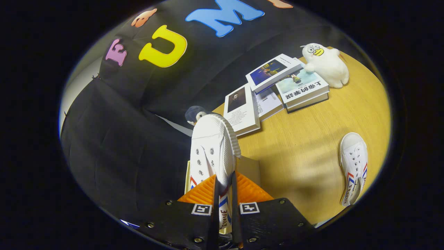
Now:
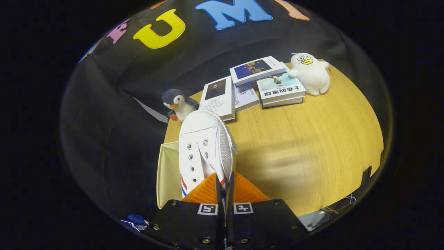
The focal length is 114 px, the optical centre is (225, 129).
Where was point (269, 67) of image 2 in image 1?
[284, 66]
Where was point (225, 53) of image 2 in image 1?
[237, 61]
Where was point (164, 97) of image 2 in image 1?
[187, 115]
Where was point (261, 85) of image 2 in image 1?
[281, 88]
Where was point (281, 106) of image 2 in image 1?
[307, 106]
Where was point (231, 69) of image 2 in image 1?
[247, 76]
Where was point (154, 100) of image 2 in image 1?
[181, 118]
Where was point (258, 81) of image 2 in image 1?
[277, 84]
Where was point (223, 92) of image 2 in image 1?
[244, 101]
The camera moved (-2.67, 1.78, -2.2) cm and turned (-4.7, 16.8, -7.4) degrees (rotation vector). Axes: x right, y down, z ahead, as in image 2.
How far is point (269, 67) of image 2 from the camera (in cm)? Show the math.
Match in image 1: (284, 66)
Lens distortion: too large to triangulate
Depth ≈ 39.4 cm
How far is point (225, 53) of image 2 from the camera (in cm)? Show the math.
Match in image 1: (237, 61)
Lens distortion: too large to triangulate
Depth ≈ 54.7 cm
